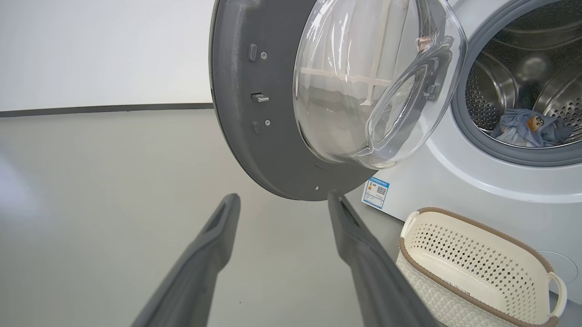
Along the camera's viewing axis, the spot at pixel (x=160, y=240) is 63.2cm out.
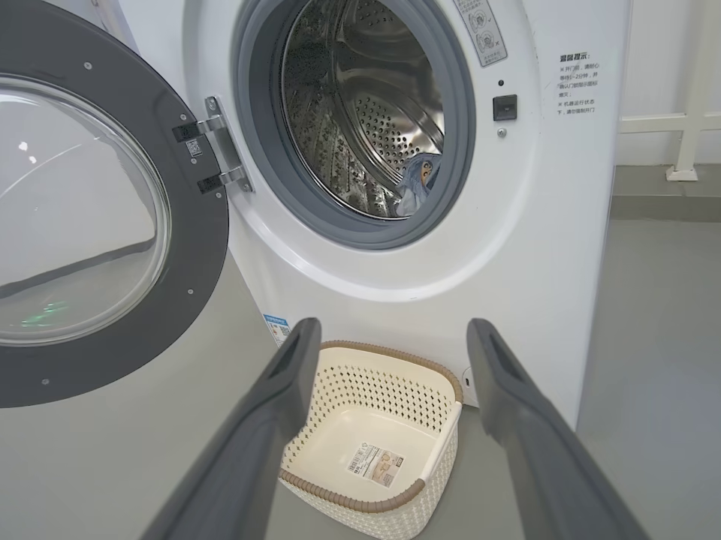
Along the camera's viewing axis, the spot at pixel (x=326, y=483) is 53.5cm out.
